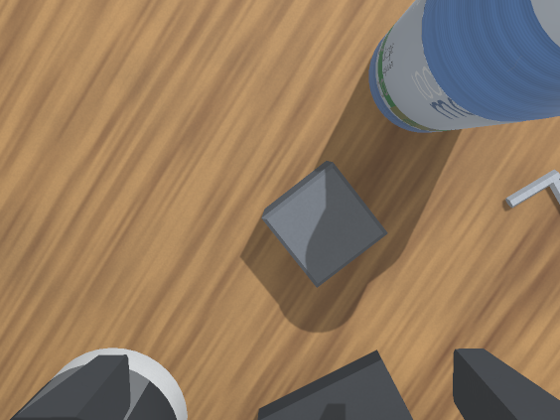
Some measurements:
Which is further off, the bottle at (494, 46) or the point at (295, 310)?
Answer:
The point at (295, 310)
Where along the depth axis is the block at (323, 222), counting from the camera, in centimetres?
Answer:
16.7 cm
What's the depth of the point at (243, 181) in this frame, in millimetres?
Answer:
196 mm
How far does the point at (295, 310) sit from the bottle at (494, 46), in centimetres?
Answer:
13.4 cm
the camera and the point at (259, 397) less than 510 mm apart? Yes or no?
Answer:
Yes
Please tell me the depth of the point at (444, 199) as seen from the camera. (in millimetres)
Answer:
196 mm
